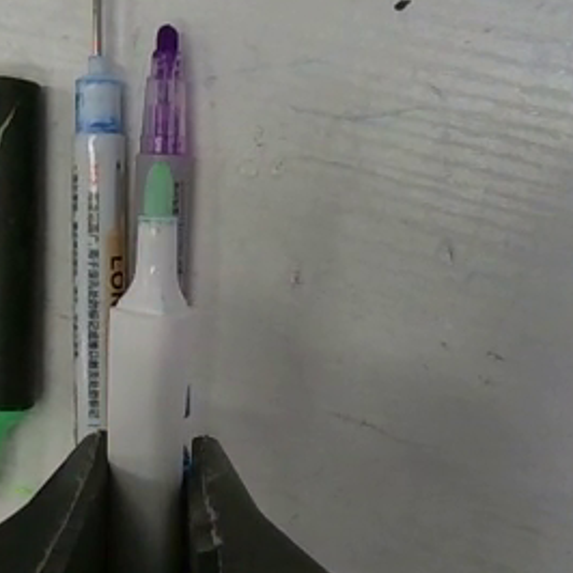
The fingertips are 0.037 meters off the table.
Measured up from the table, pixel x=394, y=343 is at 0.000 meters.
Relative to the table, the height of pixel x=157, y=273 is 0.048 meters.
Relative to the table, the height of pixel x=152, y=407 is 0.051 meters.
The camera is 0.166 meters above the table.
